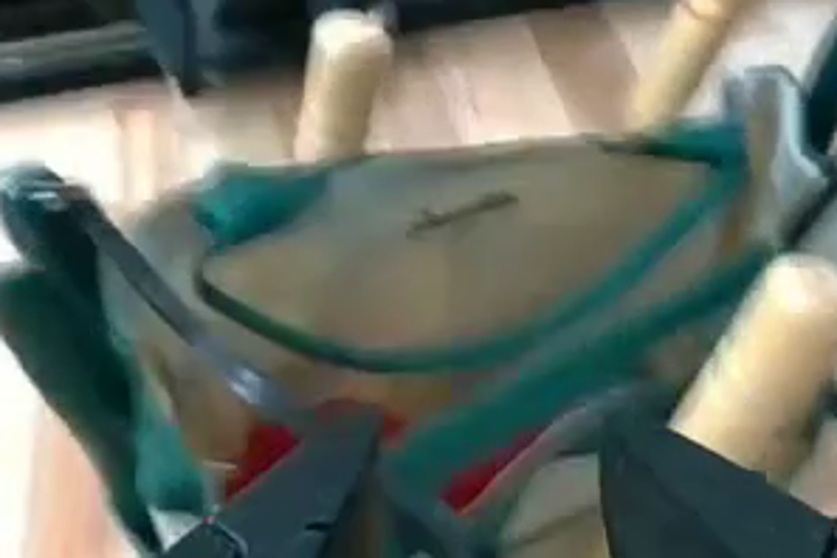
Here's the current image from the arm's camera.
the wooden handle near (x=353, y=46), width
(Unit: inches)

Around 0.7 inches

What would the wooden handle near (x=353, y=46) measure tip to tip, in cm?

Around 3.6 centimeters

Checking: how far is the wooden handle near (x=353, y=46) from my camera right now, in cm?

Around 20.9 centimeters

